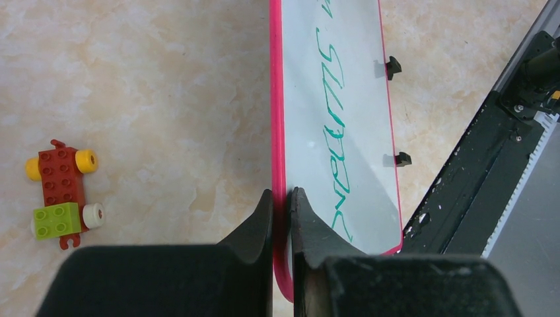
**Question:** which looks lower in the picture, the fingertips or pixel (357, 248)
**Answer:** Pixel (357, 248).

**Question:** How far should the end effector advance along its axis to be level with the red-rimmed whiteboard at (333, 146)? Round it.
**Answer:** 6 cm.

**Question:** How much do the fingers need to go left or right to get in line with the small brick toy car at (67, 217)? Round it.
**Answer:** Left: 22 cm.

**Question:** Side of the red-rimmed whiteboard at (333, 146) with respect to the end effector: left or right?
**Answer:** Right.

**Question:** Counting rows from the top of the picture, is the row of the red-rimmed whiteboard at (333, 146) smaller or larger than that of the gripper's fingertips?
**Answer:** Smaller.

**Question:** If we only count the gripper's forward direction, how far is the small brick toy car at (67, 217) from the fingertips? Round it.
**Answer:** 6 cm.

